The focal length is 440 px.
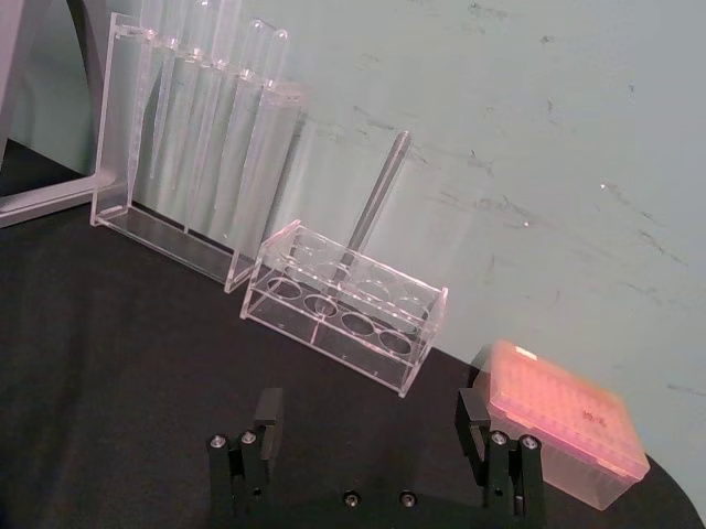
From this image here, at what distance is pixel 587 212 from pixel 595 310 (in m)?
0.090

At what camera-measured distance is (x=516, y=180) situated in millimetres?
358

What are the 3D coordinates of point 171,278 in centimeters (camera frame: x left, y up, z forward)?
(15.8, -1.2, 38.2)

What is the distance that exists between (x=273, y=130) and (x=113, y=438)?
0.255m

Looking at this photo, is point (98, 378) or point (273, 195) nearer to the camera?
point (98, 378)

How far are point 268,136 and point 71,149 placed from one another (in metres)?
0.255

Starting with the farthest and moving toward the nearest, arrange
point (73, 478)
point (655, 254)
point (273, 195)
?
point (273, 195)
point (655, 254)
point (73, 478)

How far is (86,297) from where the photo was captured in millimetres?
328

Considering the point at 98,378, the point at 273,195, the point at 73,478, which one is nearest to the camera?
the point at 73,478

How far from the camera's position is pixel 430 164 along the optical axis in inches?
14.74

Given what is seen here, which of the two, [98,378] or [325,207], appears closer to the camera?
[98,378]

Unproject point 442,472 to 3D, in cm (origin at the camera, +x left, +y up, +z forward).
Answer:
(-6.6, -14.9, 30.9)

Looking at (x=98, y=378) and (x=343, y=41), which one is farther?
(x=343, y=41)

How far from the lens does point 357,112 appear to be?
0.377 m

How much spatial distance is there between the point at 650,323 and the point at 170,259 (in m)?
0.430

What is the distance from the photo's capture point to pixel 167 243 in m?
0.421

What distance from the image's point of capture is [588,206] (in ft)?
1.147

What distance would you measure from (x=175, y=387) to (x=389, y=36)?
0.309 metres

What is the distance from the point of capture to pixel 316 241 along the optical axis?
0.420 metres

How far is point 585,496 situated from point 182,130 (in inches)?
18.55

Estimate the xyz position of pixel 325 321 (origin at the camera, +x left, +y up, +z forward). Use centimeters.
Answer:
(2.2, -5.1, 39.1)

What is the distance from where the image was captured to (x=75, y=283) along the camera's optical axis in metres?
0.337

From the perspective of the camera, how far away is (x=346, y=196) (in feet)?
1.341
